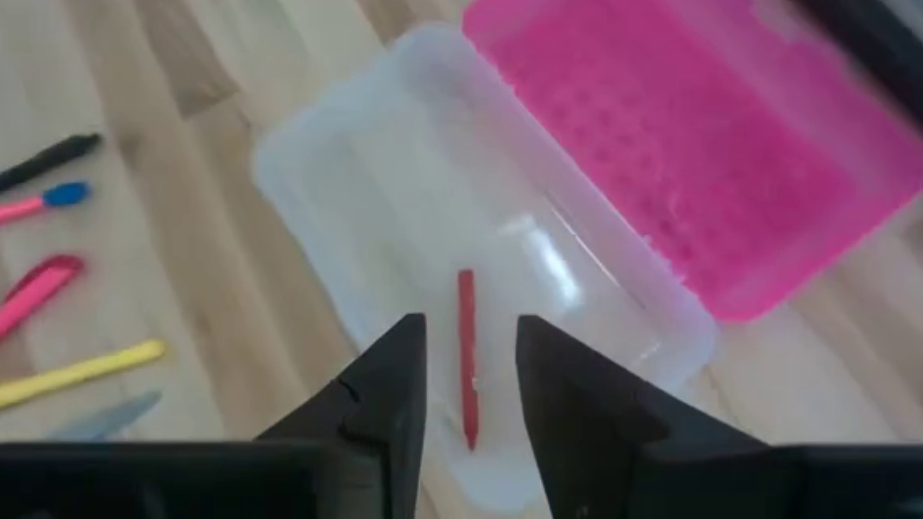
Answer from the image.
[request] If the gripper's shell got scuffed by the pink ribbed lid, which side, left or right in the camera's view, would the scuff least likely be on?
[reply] left
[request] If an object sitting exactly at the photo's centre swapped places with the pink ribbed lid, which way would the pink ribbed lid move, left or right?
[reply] left
